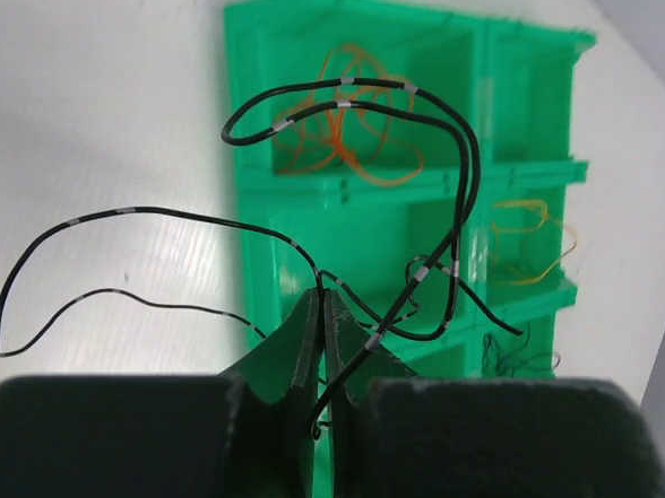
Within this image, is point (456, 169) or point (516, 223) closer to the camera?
point (456, 169)

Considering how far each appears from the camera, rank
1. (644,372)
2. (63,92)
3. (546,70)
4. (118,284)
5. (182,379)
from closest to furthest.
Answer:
(182,379)
(63,92)
(118,284)
(546,70)
(644,372)

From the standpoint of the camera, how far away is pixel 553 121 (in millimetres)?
453

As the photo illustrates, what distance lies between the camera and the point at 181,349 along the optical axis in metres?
0.33

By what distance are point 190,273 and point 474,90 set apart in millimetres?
251

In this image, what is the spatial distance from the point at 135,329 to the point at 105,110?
149 millimetres

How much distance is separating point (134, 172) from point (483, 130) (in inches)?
10.04

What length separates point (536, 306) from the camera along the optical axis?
0.41 m

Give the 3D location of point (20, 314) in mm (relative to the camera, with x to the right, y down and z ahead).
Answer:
(-197, 41, 274)

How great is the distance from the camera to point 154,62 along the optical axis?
289 millimetres

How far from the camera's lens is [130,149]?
11.44 inches

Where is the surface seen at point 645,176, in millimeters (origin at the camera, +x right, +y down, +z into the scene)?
(436, -101, 618)

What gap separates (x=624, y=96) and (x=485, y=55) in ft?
1.15

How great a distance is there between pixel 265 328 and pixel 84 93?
0.635 ft

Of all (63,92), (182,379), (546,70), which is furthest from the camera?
(546,70)

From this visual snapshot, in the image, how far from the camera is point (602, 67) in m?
0.53

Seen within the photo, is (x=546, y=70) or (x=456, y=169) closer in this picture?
(x=456, y=169)

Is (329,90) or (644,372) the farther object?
(644,372)

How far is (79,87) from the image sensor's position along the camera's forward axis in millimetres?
271

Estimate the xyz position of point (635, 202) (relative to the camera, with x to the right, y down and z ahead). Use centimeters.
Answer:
(41.9, -6.4, 61.4)

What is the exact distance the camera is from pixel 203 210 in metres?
0.32

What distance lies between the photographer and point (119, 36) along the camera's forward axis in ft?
0.91

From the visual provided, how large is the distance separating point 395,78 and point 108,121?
224 mm
